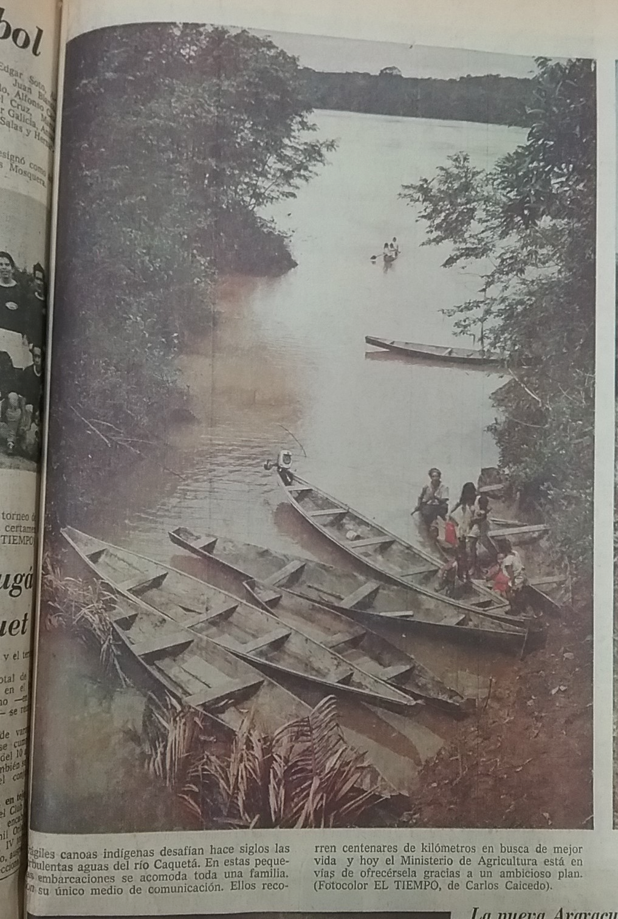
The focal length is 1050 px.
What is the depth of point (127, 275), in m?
0.47
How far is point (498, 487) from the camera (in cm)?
47.6
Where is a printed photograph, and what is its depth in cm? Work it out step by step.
Pixel: (319, 436)
Edge pixels: (309, 822), (325, 39)
Size in pixels = √((325 - 309)² + (822 - 39)²) = 783 px
Physical size ≈ 35.0 cm
Depth = focal length · physical size / size in pixels = 1050 · 35.0 / 783 = 46.9 cm
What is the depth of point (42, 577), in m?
0.46
